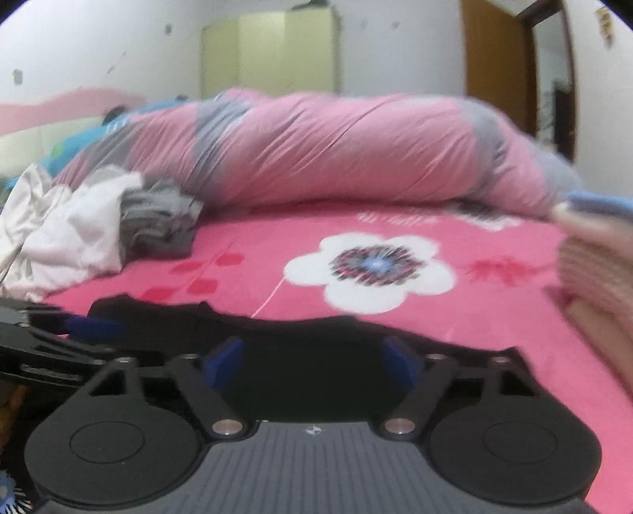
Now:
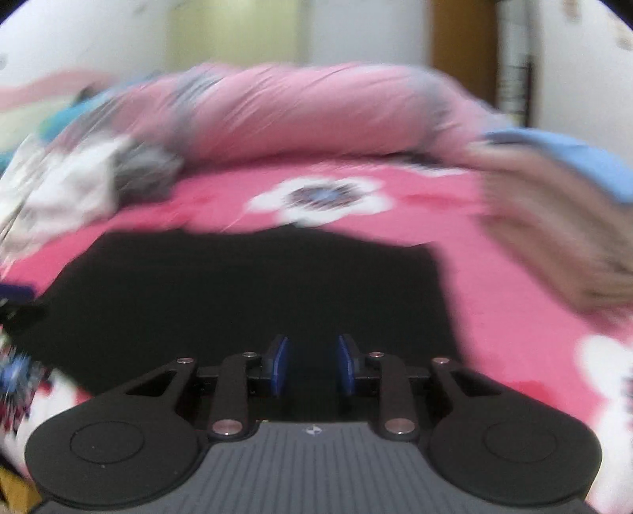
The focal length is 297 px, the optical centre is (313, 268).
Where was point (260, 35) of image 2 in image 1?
[293, 60]
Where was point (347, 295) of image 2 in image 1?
hidden
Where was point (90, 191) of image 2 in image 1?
[93, 240]
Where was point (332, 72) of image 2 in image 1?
[379, 104]
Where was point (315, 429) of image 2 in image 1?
on the gripper
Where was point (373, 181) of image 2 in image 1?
[428, 242]
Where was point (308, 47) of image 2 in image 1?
[342, 74]
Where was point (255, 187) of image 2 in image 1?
[291, 246]
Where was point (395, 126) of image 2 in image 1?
[450, 170]
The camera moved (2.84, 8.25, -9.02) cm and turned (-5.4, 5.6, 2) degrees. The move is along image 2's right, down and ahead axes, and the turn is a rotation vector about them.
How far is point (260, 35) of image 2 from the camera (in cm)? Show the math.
Same point in image 1: (293, 60)
Lens distortion: too large to triangulate
Estimated depth ≈ 170.0 cm
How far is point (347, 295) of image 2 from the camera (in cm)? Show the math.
Same point in image 1: hidden, so can't triangulate
Estimated depth ≈ 26.5 cm
